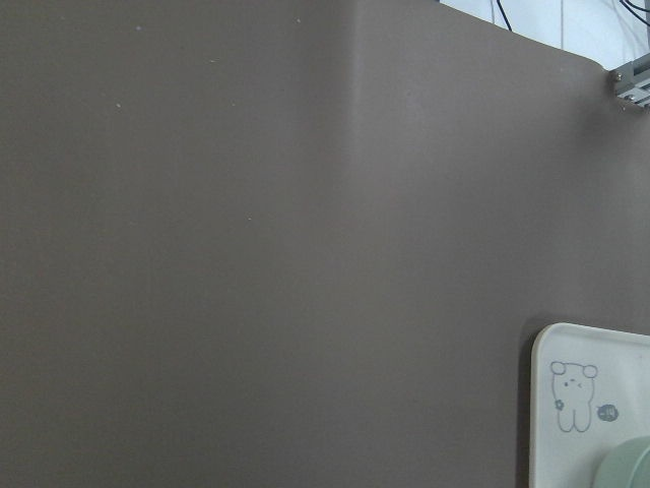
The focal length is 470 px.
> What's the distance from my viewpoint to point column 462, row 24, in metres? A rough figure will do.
Roughly 0.46 metres
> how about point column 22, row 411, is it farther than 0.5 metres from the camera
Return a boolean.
False
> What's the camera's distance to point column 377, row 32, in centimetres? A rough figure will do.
Roughly 42 centimetres
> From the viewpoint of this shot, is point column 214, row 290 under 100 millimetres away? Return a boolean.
False
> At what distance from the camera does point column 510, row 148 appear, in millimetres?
Roughly 460 millimetres
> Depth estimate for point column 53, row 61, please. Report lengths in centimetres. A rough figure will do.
Roughly 32 centimetres
